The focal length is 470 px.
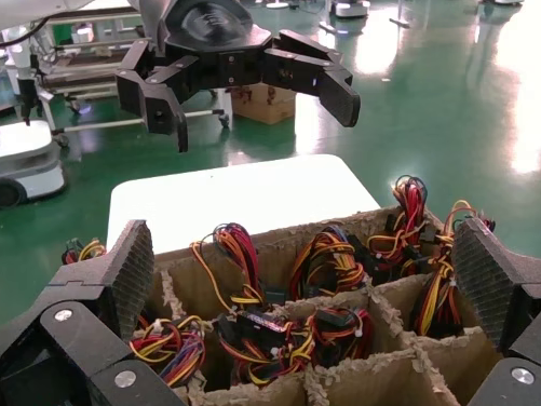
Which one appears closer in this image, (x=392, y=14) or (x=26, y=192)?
(x=26, y=192)

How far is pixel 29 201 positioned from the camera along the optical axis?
2.46 meters

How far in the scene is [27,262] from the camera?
6.778 ft

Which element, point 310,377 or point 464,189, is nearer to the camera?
point 310,377

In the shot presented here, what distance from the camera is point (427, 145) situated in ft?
9.50

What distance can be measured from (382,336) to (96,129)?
319.5cm

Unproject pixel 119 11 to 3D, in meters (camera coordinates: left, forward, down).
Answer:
(0.834, 2.599, -1.056)

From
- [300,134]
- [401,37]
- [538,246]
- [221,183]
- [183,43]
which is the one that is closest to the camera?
[183,43]

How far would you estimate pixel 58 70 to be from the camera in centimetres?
283.8

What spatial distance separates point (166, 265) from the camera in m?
0.48

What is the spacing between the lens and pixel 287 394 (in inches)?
14.76

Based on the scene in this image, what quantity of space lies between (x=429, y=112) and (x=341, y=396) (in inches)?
126.19

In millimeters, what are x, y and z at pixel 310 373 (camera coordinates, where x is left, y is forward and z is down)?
(-32, 374, 136)

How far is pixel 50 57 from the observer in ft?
9.84

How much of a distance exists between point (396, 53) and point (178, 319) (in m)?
4.55

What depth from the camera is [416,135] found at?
3.02 metres

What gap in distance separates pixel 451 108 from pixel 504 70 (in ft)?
3.38

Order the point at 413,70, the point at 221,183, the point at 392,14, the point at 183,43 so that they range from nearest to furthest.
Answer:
the point at 183,43 → the point at 221,183 → the point at 413,70 → the point at 392,14

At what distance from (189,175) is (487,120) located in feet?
8.66

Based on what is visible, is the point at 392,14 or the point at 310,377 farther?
the point at 392,14

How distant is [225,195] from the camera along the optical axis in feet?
3.61

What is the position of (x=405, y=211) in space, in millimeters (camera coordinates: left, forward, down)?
(-146, 509, 9)

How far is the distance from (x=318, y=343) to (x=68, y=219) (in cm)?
220.4
